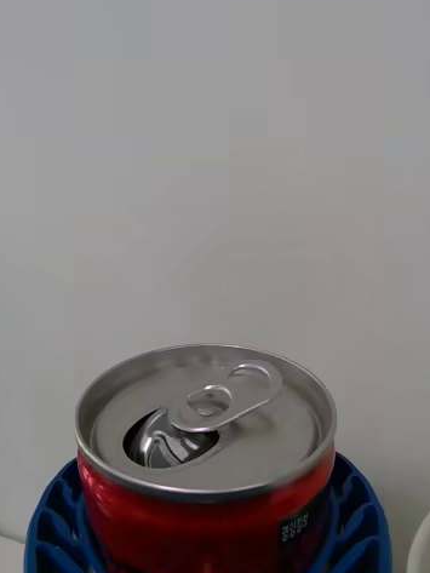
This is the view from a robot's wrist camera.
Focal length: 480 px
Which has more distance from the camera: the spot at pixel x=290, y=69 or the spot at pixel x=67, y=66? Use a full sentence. Of the pair the spot at pixel x=67, y=66 and the spot at pixel x=290, y=69, the one farther out is the spot at pixel x=67, y=66.
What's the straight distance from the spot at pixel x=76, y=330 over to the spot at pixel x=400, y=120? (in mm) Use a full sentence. The direct distance between the spot at pixel x=76, y=330 and the spot at pixel x=400, y=120 works out to 315 mm.
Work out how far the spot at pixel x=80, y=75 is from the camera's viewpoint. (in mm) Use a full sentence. The spot at pixel x=80, y=75 sits 351 mm from the camera.
